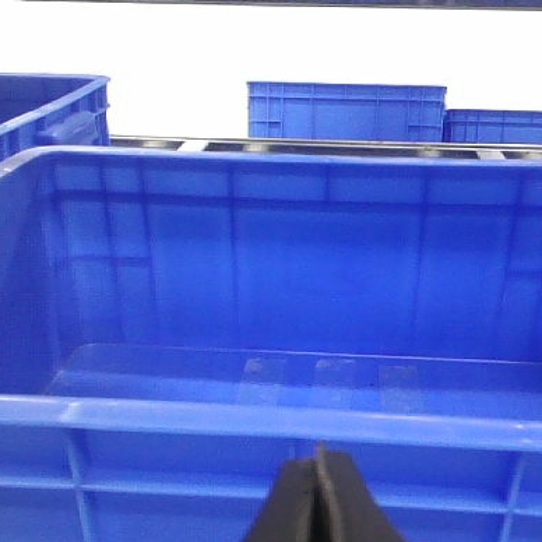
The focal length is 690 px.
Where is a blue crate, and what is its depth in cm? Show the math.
Location: (284, 108)
Opposite edges: (250, 109), (444, 114)
Apparent span = √((444 − 250)² + (114 − 109)²) = 194 px
Real span ≈ 42.3 cm
Distance from the camera = focal length × real span / apparent span = 690 × 42.3 / 194 = 150.4 cm
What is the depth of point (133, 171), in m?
0.49
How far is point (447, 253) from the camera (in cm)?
50.5
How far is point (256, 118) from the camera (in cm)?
151.9
